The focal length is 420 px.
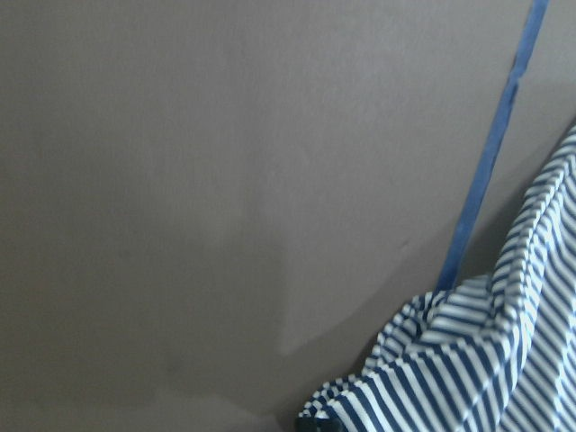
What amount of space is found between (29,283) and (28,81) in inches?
2.77

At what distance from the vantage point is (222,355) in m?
0.168

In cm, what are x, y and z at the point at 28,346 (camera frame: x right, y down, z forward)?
(-9.1, 4.5, 14.6)

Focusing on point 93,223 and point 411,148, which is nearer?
point 93,223

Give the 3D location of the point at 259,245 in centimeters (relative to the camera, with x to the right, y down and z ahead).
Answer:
(-1.2, 1.1, 17.2)

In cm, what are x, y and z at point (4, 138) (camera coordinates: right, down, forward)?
(-9.7, -2.8, 14.3)

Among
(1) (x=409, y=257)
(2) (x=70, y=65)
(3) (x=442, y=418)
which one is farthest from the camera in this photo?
(1) (x=409, y=257)

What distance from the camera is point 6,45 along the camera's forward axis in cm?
14.2

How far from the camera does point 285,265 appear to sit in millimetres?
176

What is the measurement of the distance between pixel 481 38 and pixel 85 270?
21.0 centimetres

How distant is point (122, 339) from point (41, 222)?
0.051 metres

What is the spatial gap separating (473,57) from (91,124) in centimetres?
17.9

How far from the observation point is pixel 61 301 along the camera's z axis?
0.149 m

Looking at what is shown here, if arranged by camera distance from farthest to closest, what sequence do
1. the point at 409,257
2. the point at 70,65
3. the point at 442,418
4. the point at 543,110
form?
the point at 543,110 → the point at 409,257 → the point at 442,418 → the point at 70,65

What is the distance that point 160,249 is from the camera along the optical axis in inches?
6.29

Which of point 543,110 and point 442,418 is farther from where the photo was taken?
point 543,110

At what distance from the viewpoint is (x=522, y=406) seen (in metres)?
0.201

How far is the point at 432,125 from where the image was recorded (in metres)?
0.200

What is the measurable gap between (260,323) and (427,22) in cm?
15.9

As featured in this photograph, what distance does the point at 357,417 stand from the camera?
167mm

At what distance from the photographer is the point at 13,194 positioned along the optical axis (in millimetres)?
144

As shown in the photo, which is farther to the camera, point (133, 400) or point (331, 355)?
point (331, 355)

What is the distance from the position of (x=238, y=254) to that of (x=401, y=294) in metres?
0.080
